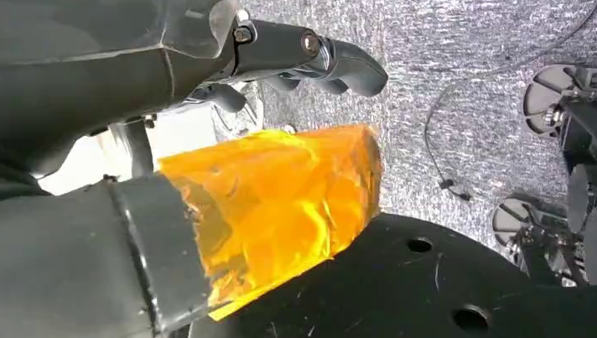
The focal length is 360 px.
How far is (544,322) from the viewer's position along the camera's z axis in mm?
101

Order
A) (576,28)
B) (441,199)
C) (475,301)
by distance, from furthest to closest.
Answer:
(441,199) → (576,28) → (475,301)

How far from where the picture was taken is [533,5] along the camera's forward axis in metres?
0.469

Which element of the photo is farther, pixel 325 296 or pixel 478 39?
pixel 478 39

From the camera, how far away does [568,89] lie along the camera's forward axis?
46.2 cm

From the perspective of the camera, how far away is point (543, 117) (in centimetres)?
49.4

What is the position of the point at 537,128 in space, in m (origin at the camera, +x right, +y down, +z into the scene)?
(0.336, -0.056, 0.509)

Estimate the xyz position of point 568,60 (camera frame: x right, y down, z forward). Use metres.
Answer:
(0.343, -0.138, 0.463)

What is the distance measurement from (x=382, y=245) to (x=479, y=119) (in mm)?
521

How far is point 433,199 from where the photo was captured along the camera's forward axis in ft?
2.269

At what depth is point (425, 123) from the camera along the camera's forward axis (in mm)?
646

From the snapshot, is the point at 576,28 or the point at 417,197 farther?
the point at 417,197

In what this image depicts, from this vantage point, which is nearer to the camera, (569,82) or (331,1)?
(569,82)

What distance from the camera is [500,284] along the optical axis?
0.111 m

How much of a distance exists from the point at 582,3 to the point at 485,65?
0.126 metres

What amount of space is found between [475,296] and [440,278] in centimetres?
1.1

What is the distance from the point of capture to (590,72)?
1.447ft

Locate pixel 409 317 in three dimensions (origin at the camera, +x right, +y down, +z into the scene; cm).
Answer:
(3.2, 4.2, 10.2)

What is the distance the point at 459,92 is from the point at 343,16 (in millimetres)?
262

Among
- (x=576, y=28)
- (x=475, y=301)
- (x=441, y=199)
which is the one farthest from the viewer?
(x=441, y=199)

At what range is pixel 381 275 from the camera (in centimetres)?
11.6

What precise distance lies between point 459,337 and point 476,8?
0.545 m

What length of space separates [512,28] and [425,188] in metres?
0.307
